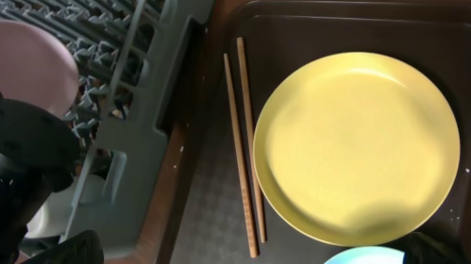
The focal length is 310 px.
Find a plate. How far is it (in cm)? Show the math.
Position in the image: (358, 137)
Edge pixels: (253, 149), (459, 149)
Apparent span = 459 - 253 = 206 px
Physical span ≈ 18.8 cm
Distance = focal length * physical span / apparent span = 310 * 18.8 / 206 = 28.3 cm
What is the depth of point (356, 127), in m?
0.307
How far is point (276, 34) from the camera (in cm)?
36.4
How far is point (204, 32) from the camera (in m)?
0.405
